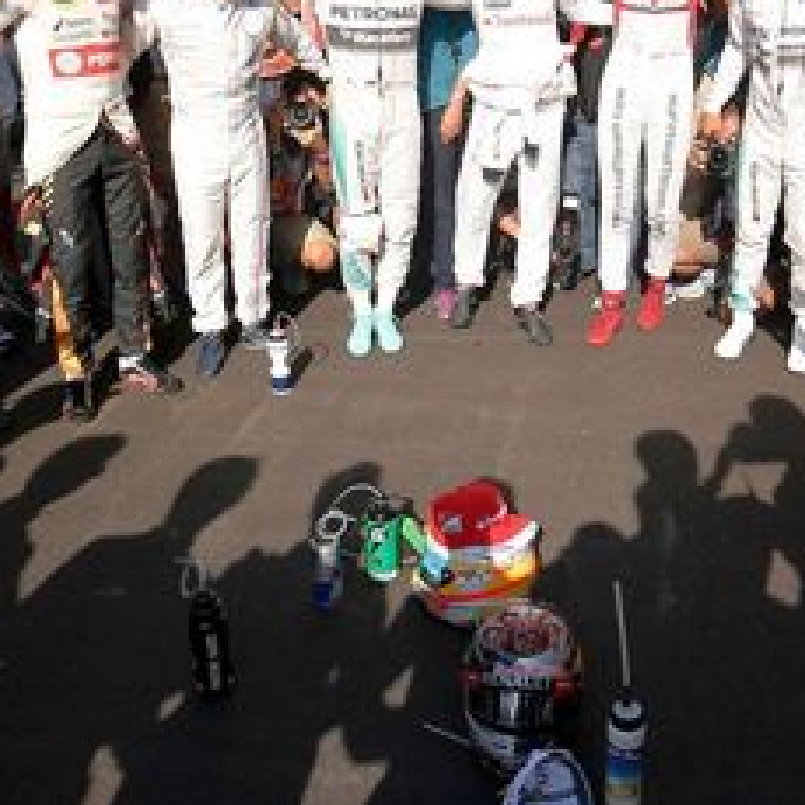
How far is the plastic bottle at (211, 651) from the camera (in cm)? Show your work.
Edge pixels: (203, 587), (217, 702)
Actual size ≈ 33.0 cm
Apparent size = √((217 - 203)² + (702 - 587)²) = 116 px
Focal length ≈ 1180 px
Distance = focal length · actual size / apparent size = 1180 · 33.0 / 116 = 335.7 cm
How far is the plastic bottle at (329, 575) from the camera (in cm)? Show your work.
Edge pixels: (331, 540), (328, 608)
Actual size ≈ 22.5 cm
Apparent size = √((331 - 328)² + (608 - 540)²) = 68 px
Distance = focal length · actual size / apparent size = 1180 · 22.5 / 68 = 390.4 cm
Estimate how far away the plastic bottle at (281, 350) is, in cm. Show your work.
Edge pixels: (276, 316), (286, 393)
Actual size ≈ 38.3 cm
Apparent size = √((286 - 276)² + (393 - 316)²) = 78 px
Distance = focal length · actual size / apparent size = 1180 · 38.3 / 78 = 579.4 cm
